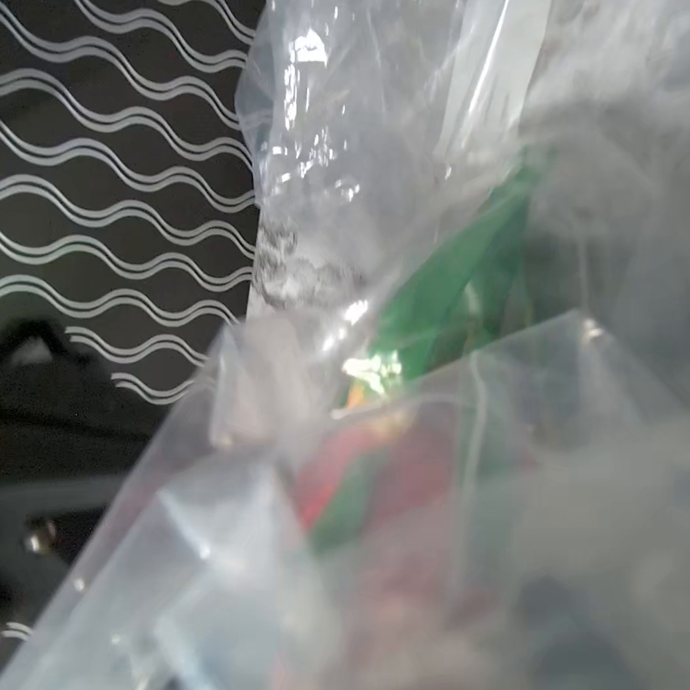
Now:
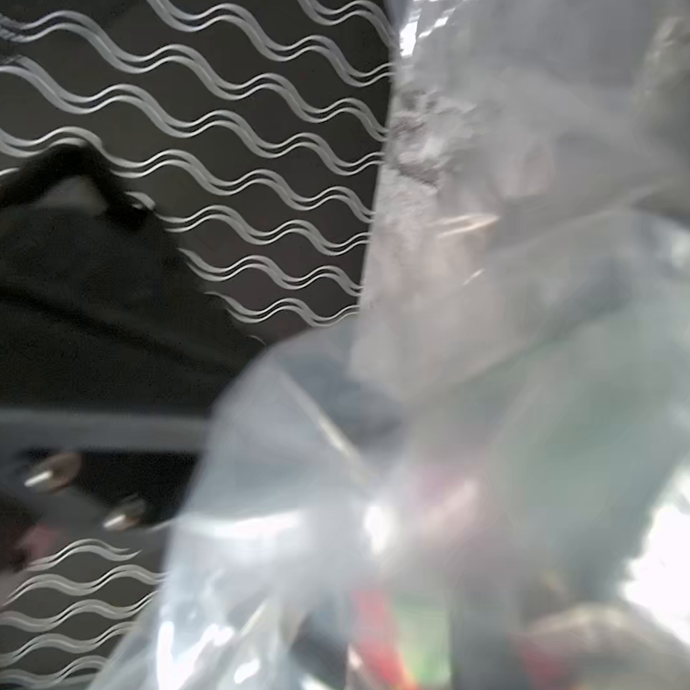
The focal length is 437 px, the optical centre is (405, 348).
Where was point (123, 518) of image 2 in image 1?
moved
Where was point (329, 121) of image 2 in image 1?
[195, 239]
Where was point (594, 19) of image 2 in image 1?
[399, 229]
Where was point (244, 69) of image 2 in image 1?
[102, 194]
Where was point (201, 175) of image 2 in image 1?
[51, 296]
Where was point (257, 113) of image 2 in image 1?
[117, 234]
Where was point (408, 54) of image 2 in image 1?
[268, 193]
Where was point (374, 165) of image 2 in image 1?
[244, 277]
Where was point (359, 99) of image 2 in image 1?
[226, 219]
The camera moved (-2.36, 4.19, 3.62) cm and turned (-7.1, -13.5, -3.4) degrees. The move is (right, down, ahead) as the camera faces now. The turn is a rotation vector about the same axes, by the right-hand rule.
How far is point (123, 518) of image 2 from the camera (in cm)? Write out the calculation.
In image 1: it moved, so can't triangulate
Depth by eye: about 9.9 cm
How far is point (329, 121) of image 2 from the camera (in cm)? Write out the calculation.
In image 1: (195, 239)
Lens distortion: small, but non-square pixels can throw off triangulation
Depth by eye: about 45.7 cm
